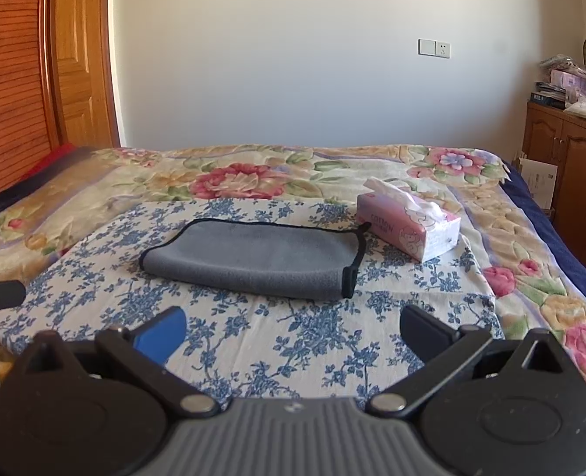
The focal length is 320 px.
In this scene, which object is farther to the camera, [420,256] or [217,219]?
[217,219]

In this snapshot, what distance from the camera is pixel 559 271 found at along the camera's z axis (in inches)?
16.96

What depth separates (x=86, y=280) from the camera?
413mm

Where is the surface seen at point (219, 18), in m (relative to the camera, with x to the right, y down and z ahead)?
(-0.405, -1.200, 1.452)

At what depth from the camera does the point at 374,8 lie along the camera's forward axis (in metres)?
1.300

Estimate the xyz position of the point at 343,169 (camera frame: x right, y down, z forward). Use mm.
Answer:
(137, -186, 867)

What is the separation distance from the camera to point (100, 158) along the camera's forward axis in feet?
3.083

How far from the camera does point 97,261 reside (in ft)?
1.511

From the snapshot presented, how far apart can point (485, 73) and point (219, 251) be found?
5.476 feet

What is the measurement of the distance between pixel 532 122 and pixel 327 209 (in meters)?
1.517

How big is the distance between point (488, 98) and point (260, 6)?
1309mm

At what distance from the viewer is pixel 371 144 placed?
166.0 centimetres

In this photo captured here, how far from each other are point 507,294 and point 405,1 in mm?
1554

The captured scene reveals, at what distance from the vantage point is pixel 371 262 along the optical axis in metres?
0.450

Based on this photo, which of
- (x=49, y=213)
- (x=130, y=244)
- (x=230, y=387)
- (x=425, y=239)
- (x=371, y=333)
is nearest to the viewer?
(x=230, y=387)

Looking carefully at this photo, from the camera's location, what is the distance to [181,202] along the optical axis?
661mm

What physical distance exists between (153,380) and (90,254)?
521mm

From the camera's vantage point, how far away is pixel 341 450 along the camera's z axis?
1.76 inches

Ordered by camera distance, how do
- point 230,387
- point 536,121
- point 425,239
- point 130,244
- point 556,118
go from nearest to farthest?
point 230,387, point 425,239, point 130,244, point 556,118, point 536,121

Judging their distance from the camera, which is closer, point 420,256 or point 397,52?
point 420,256

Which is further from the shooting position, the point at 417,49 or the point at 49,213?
the point at 417,49

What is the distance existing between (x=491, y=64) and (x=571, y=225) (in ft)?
3.031

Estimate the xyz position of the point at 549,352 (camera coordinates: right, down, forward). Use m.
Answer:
(0.071, 0.032, 0.065)
